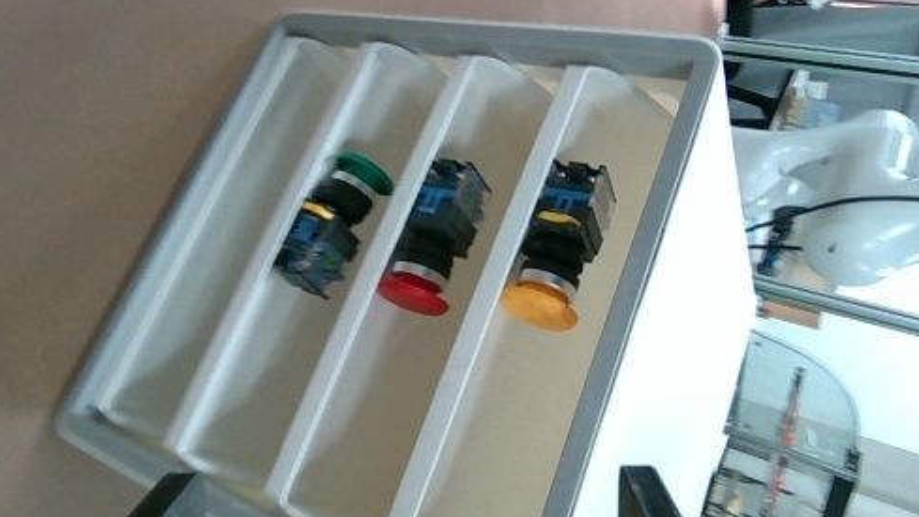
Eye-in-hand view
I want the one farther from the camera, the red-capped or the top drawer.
The red-capped.
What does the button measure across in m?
Roughly 0.036 m.
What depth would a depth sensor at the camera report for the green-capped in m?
Roughly 0.390 m.
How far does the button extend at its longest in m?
Roughly 0.084 m.
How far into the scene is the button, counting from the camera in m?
Roughly 0.336 m.
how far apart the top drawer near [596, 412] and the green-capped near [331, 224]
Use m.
Roughly 0.178 m.
